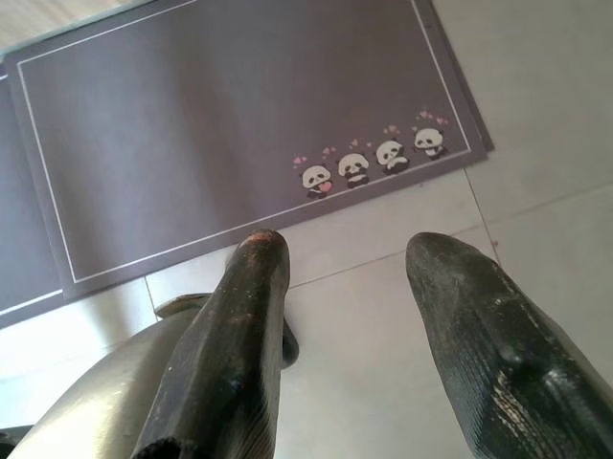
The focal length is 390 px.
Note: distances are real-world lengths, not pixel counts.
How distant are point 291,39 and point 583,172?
21.09 inches

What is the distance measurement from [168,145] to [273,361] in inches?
26.05

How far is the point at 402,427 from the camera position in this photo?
0.618m

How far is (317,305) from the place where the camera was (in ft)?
2.096

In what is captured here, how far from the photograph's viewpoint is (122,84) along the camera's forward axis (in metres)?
0.681

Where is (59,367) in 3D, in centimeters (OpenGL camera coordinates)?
(-42.7, -25.3, -66.9)

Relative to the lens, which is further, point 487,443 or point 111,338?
point 111,338

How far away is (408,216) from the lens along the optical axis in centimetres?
63.8

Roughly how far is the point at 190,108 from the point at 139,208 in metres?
0.195

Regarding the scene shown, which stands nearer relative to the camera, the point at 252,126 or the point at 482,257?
the point at 482,257

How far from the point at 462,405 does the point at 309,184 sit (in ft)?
1.924

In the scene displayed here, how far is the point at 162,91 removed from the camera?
2.217 feet

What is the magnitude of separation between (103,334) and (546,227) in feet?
2.511

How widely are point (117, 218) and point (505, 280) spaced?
702mm

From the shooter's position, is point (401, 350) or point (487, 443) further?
point (401, 350)

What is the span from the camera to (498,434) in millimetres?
61

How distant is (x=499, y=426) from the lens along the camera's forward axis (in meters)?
0.060

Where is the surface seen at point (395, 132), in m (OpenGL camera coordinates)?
(0.149, 0.151, -0.646)

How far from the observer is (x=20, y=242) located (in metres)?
0.680

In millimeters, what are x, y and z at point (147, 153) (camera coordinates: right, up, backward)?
(-275, 120, -671)

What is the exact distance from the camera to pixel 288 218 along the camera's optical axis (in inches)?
25.53
